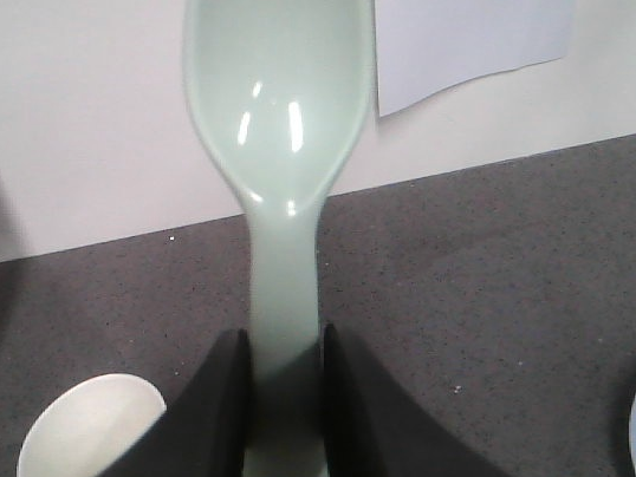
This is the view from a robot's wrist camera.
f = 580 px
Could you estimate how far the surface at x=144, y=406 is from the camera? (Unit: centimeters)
36.3

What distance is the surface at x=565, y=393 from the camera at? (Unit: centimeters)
45.5

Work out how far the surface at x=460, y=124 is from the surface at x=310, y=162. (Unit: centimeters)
55.1

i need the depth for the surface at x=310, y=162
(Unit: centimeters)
12.5

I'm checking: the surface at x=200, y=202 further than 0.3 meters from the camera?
yes

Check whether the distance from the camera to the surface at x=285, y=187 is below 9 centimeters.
no

